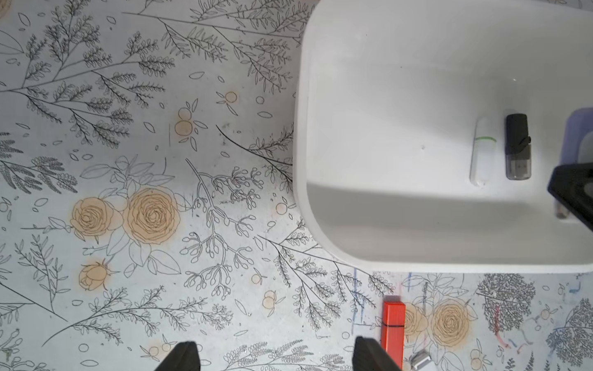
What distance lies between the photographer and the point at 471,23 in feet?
0.694

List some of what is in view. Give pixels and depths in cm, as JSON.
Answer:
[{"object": "red drive", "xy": [394, 326], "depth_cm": 23.4}, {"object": "tabletop", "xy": [42, 159], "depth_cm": 17.6}]

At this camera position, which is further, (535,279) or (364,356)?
(535,279)

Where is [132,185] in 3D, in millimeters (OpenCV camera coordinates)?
(-121, 0, 191)

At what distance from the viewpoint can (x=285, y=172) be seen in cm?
22.0

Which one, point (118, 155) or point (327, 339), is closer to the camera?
point (118, 155)

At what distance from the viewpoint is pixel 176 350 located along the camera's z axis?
0.267 ft

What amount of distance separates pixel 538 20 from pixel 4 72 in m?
0.370

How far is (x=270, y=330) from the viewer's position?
0.707 feet

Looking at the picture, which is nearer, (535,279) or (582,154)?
(582,154)

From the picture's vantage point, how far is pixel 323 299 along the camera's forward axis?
227 millimetres

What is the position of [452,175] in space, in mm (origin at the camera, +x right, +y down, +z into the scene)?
(132, -8, 254)

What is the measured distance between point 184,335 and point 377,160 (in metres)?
0.198

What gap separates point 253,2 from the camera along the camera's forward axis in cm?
21.6

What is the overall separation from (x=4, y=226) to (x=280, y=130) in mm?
205

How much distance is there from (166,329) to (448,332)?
0.775ft

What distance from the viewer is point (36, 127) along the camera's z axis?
0.575ft

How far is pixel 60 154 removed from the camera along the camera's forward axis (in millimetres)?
179
